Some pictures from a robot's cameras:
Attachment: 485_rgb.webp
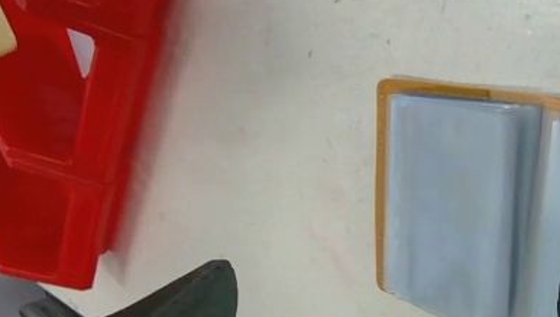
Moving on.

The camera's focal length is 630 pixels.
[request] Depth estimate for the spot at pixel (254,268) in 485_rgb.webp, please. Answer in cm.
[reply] Approx. 40.2 cm
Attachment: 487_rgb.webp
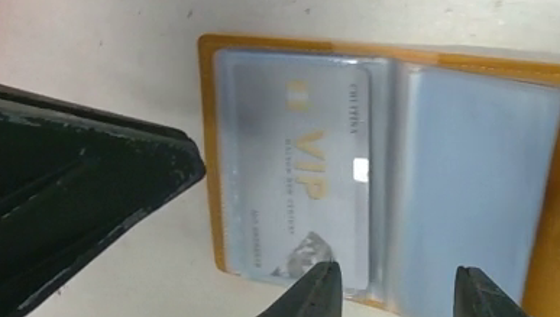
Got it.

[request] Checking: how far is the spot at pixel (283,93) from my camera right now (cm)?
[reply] Approx. 24.8 cm
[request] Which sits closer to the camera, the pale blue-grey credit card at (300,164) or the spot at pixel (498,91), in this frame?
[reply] The spot at pixel (498,91)
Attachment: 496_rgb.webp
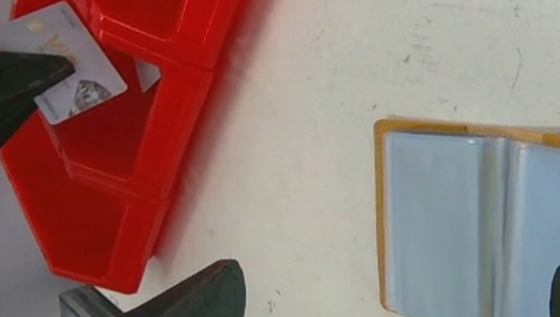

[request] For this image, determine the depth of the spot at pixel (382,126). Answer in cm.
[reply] Approx. 32.5 cm
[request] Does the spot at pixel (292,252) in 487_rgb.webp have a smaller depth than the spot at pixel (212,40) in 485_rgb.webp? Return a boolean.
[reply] True
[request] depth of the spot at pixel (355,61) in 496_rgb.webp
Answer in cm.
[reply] Approx. 34.3 cm
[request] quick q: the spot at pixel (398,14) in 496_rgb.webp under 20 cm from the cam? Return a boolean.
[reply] False
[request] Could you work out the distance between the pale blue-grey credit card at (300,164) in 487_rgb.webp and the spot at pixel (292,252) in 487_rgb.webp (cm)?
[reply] Approx. 3.9 cm
